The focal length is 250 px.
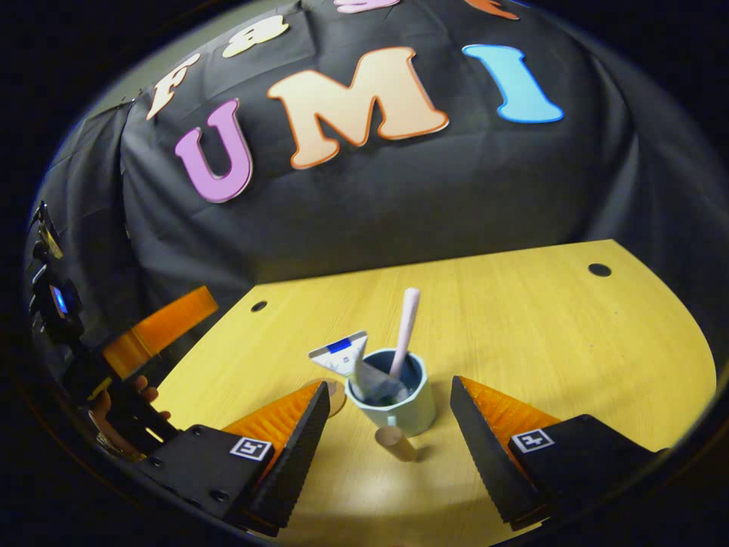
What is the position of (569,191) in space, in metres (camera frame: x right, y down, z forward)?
(0.472, -0.229, 0.389)

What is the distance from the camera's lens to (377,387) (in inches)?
6.43

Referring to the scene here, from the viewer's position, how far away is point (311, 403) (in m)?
0.112

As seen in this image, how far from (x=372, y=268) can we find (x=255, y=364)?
0.382 m

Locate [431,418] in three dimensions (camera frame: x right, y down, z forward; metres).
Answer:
(0.063, 0.164, 0.196)

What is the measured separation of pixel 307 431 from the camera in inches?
3.60

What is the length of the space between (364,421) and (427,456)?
3.50 inches

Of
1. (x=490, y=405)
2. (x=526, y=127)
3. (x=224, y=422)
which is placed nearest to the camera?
(x=490, y=405)

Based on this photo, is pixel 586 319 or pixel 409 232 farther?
pixel 409 232

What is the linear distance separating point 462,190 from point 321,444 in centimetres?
56.4

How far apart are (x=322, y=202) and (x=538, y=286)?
0.502 m

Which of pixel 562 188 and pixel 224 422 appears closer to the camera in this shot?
pixel 224 422

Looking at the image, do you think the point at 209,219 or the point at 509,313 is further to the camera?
the point at 209,219

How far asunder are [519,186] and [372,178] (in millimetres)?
330

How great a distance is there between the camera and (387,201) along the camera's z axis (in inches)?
20.63

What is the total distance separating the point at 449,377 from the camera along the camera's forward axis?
0.251 m

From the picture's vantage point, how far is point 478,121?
38.2cm

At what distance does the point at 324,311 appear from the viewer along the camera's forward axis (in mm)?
502

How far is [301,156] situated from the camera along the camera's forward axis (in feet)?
1.655

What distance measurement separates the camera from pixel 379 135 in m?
0.450

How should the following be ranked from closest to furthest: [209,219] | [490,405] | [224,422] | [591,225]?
[490,405]
[224,422]
[591,225]
[209,219]

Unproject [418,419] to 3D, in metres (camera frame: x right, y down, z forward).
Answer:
(0.045, 0.146, 0.175)

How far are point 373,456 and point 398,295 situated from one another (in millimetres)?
338
